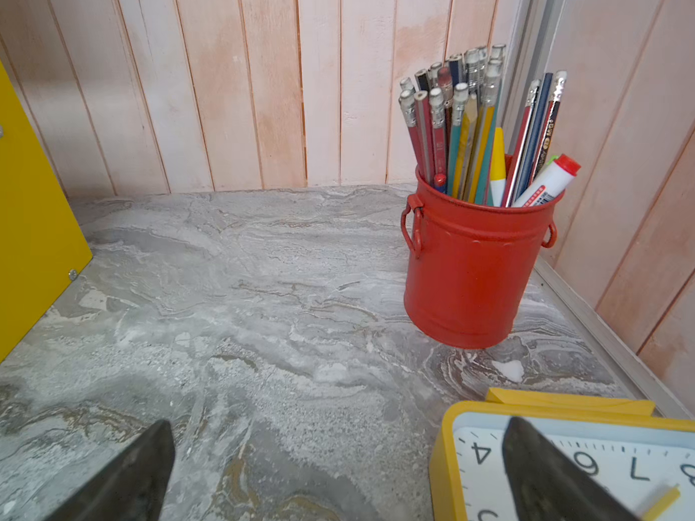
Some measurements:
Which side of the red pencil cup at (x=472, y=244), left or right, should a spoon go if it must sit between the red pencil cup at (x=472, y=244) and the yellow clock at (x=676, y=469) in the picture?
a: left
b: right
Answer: b: right
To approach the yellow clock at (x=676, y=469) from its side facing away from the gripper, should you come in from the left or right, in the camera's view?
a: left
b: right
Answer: b: right
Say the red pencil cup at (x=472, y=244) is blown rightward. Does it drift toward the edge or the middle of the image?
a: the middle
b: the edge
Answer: b: the edge
